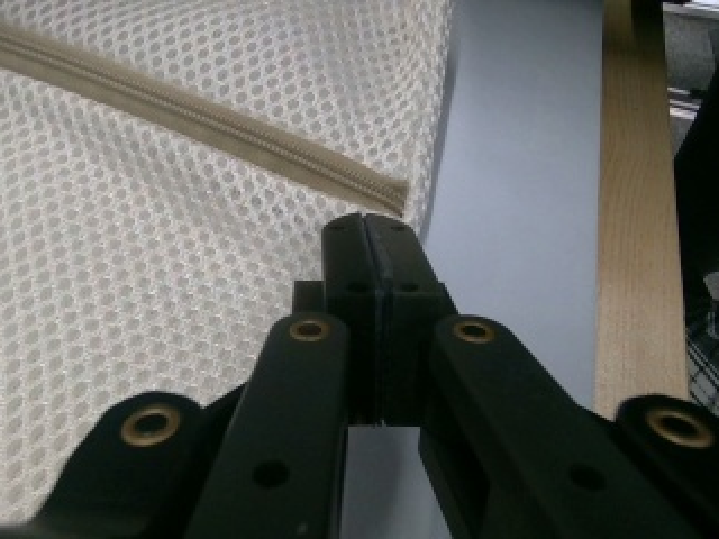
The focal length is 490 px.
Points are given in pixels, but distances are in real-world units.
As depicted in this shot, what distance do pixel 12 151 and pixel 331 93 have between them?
8.2 cm

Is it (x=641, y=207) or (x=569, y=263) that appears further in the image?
(x=641, y=207)

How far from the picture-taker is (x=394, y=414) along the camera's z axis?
8.1 cm

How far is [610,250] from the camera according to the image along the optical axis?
0.143 meters

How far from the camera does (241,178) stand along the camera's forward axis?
0.114 meters

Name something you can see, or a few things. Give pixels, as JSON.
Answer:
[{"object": "mesh", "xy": [77, 225]}]

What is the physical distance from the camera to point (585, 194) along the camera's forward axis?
136mm

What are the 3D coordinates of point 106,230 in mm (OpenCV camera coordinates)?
(-58, -9, 109)

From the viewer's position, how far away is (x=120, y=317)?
0.100 meters

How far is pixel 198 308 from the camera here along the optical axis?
4.06 inches

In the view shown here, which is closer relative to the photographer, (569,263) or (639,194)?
(569,263)

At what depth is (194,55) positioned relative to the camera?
0.134 meters

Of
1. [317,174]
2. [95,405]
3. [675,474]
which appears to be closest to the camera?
[675,474]

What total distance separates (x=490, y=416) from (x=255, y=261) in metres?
0.067

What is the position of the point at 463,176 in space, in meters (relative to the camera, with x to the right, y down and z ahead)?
(0.028, -0.025, 0.134)

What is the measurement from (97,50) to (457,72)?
0.342 ft

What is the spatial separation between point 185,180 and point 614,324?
0.117 metres

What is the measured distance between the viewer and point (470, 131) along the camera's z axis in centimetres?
14.2
